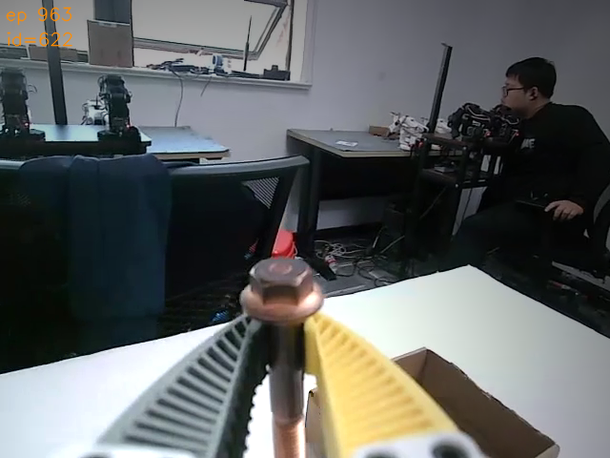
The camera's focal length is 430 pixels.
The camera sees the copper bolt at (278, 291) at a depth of eleven centimetres.
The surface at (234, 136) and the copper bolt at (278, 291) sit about two hundred forty-seven centimetres from each other.
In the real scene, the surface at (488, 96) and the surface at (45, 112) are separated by two hundred sixty-nine centimetres, point to point.
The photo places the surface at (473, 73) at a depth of two hundred ninety-nine centimetres.
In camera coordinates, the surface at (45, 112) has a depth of two hundred eleven centimetres.
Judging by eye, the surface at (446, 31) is two hundred eighty-five centimetres from the camera.
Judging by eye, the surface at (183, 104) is two hundred thirty-two centimetres from the camera.
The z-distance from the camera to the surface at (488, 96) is two hundred ninety-seven centimetres.
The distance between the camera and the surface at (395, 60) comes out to two hundred seventy-eight centimetres.
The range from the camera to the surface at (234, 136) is two hundred forty-eight centimetres.
